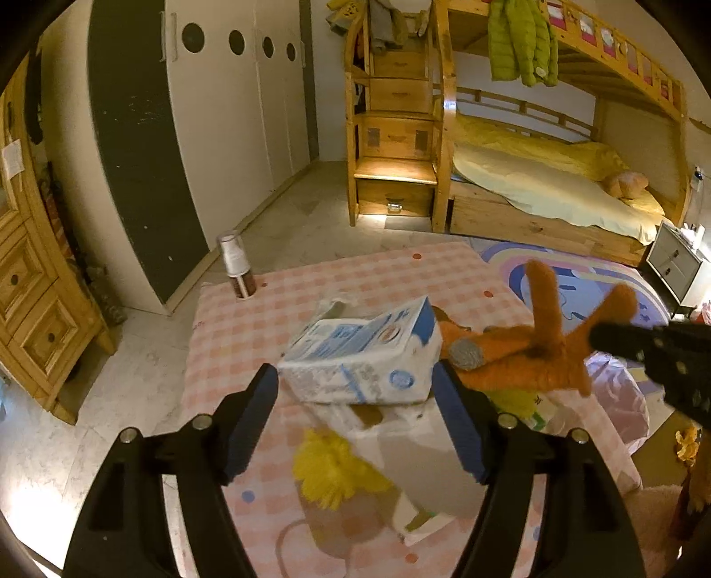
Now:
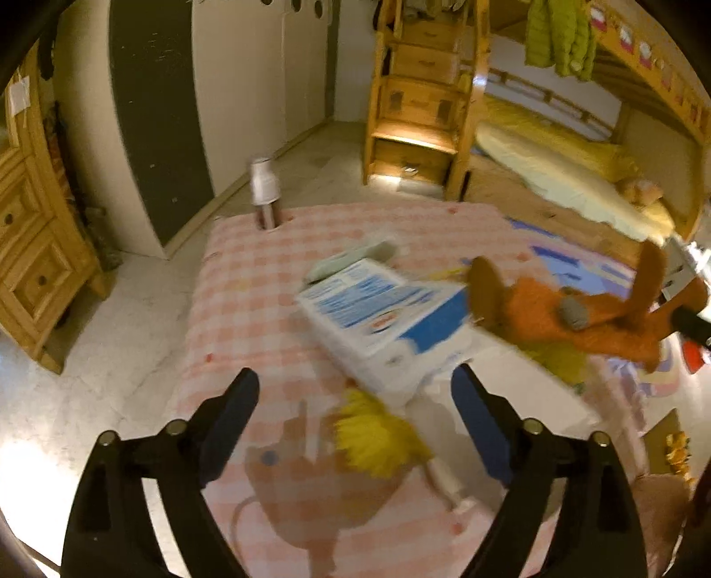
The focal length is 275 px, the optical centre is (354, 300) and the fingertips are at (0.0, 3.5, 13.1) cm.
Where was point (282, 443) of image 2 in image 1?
[259, 483]
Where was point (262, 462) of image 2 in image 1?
[243, 499]
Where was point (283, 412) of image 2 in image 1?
[260, 458]
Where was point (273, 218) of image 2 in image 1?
[246, 289]
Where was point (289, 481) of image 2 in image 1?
[264, 514]
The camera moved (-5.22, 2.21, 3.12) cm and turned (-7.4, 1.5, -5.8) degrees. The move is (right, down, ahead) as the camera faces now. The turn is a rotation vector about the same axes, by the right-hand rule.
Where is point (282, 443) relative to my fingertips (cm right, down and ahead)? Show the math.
Same point in image 1: (259, 483)
Lens distortion: too large to triangulate
Estimated depth ≈ 17.2 cm
Right of the camera ≈ -5.2 cm
Down from the camera ≈ 10.1 cm
Offset = (right, down, depth) − fingertips = (-5.2, 10.1, 17.2) − (0.0, 3.5, 13.1) = (-5.2, 6.6, 4.1) cm
Between the fingers? no
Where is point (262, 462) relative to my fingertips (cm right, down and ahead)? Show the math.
Same point in image 1: (243, 499)
Lens distortion: too large to triangulate
Estimated depth ≈ 16.1 cm
Right of the camera ≈ -6.5 cm
Down from the camera ≈ 11.4 cm
Offset = (right, down, depth) − fingertips = (-6.5, 11.4, 16.1) − (0.0, 3.5, 13.1) = (-6.5, 7.9, 3.0) cm
Between the fingers? no
